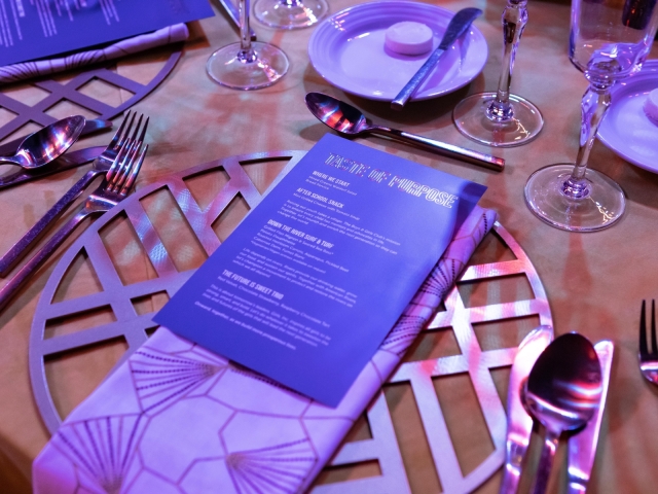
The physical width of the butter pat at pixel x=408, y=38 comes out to 4.0 cm.
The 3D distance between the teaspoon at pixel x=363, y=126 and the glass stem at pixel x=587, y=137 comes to 17.7 cm.
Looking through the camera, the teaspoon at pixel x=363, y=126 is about 72.7 cm away.
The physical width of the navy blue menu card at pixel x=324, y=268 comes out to 12.2 cm.
